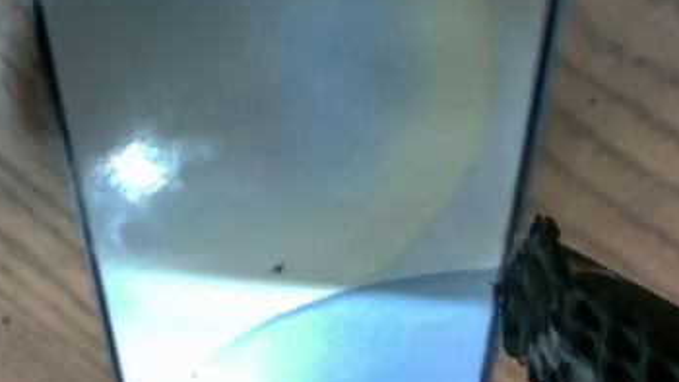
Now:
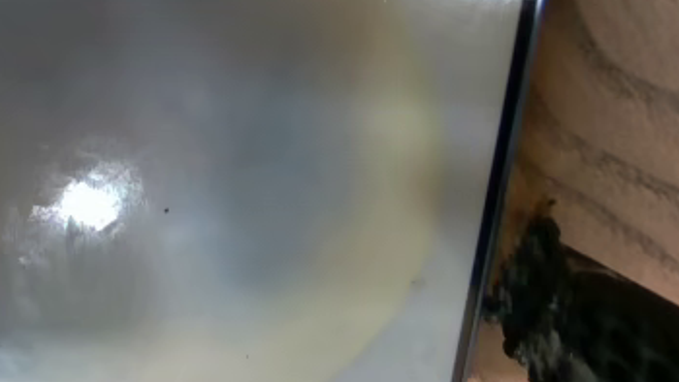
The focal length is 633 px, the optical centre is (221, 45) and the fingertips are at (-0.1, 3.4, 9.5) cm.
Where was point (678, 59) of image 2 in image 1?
out of view
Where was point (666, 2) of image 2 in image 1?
out of view
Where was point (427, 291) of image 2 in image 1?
[480, 175]
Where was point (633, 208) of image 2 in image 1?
[669, 106]
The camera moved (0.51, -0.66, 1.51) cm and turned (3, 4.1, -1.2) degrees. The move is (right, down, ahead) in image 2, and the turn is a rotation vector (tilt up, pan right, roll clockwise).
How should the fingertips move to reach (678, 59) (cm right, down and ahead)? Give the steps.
Same point in image 1: out of view, so can't triangulate
Depth ≈ 8.0 cm
Right of the camera = (x - centre x) * depth / focal length = (678 - 221) * 8.0 / 633 = 5.8 cm
Down from the camera = (y - centre y) * depth / focal length = (59 - 45) * 8.0 / 633 = 0.2 cm
Offset = (right, down, depth) - fingertips = (5.8, 0.2, 8.0) - (-0.1, 3.4, 9.5) = (5.9, -3.2, -1.5) cm
Between the fingers? no
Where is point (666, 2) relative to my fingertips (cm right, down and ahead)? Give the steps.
Same point in image 1: out of view, so can't triangulate
Depth ≈ 7.7 cm
Right of the camera = (x - centre x) * depth / focal length = (666 - 221) * 7.7 / 633 = 5.4 cm
Down from the camera = (y - centre y) * depth / focal length = (2 - 45) * 7.7 / 633 = -0.5 cm
Offset = (right, down, depth) - fingertips = (5.4, -0.5, 7.7) - (-0.1, 3.4, 9.5) = (5.5, -3.9, -1.8) cm
Between the fingers? no
